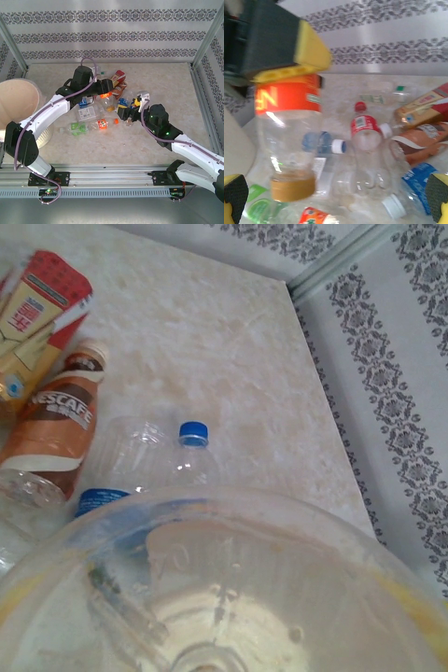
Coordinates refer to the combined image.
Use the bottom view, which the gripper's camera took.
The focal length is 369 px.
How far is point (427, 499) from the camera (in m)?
0.622
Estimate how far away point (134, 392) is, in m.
0.397
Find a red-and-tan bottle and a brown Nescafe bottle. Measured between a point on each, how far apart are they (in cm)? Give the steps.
Red-and-tan bottle: at (9, 326), depth ≈ 26.4 cm
Brown Nescafe bottle: at (55, 434), depth ≈ 26.6 cm
Gap in the image plane ≈ 8.5 cm
Depth gap = 26.6 − 26.4 = 0.2 cm
Total distance = √(gap in the image plane² + depth gap²) = √(8.5² + 0.2²) = 8.5 cm
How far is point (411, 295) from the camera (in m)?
0.603
